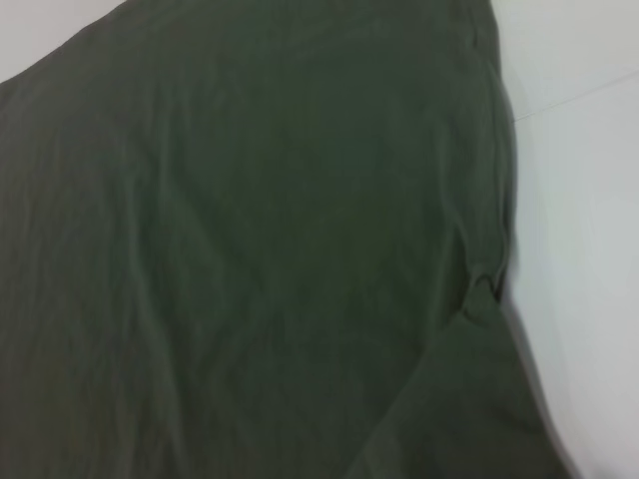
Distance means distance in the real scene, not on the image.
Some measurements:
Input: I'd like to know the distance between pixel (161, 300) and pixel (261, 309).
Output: 8.1 centimetres
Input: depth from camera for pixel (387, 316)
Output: 27.8 centimetres
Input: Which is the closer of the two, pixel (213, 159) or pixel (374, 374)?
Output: pixel (374, 374)
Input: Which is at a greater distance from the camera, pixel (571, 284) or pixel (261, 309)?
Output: pixel (261, 309)
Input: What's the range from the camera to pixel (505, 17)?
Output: 33.3 centimetres
